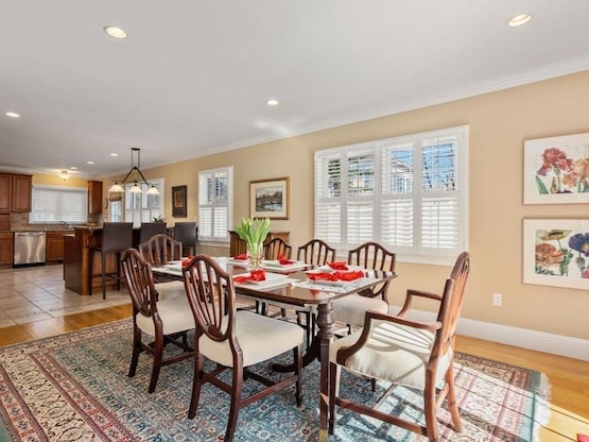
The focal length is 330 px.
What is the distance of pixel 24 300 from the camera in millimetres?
4816

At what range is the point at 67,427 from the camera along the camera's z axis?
1.87 metres

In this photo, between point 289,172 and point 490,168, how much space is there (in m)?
2.66

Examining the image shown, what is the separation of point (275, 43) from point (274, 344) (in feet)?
7.00

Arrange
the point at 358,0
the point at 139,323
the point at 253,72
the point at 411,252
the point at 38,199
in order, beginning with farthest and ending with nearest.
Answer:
the point at 38,199
the point at 411,252
the point at 253,72
the point at 139,323
the point at 358,0

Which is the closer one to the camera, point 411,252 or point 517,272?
point 517,272

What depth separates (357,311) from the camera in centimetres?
246

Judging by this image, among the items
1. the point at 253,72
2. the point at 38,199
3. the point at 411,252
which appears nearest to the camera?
the point at 253,72

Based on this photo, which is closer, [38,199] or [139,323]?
[139,323]

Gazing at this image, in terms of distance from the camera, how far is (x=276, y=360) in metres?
2.74

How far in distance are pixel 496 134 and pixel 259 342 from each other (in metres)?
2.96

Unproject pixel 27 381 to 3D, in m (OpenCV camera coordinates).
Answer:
(-1.93, 1.16, 2.39)

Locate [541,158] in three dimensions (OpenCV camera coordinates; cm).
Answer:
(222, -56, 295)

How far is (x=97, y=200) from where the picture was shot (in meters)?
9.72

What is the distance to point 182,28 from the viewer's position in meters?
2.28

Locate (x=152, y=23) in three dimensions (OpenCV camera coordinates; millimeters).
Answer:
(-968, -1340, 2237)

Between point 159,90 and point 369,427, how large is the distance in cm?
349

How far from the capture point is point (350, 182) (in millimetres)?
4251

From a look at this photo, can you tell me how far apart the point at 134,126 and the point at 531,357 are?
5.39 metres

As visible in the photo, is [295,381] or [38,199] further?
[38,199]

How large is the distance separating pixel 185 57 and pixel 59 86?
1.56m

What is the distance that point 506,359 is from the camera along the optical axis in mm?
2800

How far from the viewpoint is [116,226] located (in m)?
5.12
